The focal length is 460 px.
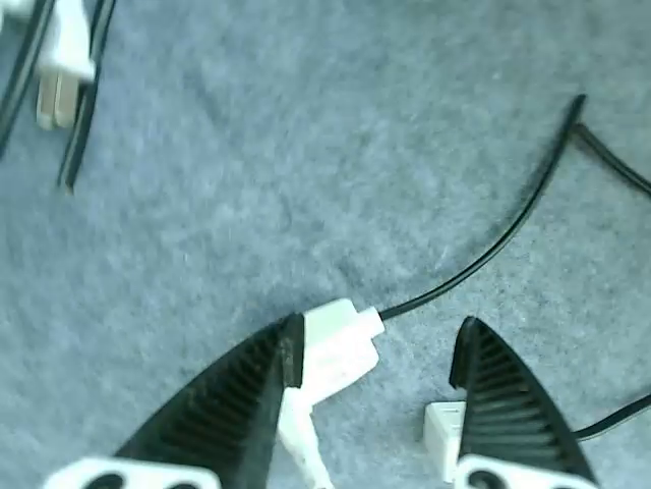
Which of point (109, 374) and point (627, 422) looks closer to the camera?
point (109, 374)

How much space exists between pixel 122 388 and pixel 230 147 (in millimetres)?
109

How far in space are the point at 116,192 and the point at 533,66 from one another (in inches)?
6.84

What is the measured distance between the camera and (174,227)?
18.2cm

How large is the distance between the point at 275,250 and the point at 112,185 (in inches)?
2.61

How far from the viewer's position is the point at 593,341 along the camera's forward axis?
212 millimetres

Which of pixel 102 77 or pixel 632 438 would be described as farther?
pixel 632 438

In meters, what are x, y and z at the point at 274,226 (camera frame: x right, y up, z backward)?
(-0.026, 0.008, -0.186)

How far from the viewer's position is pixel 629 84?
0.195 metres

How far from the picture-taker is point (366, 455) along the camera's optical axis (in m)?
0.206

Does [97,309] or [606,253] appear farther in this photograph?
[606,253]

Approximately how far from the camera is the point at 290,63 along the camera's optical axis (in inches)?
6.94

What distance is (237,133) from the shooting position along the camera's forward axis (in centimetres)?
17.8

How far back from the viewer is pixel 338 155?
7.26 inches

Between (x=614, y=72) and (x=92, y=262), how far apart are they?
0.748ft

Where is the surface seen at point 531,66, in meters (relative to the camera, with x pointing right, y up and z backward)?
(0.079, 0.073, -0.189)

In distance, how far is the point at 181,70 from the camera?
17.2cm

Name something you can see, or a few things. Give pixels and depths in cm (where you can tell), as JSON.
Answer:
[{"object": "thin black cord", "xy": [433, 293]}, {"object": "small white block", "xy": [442, 438], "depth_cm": 18.0}]
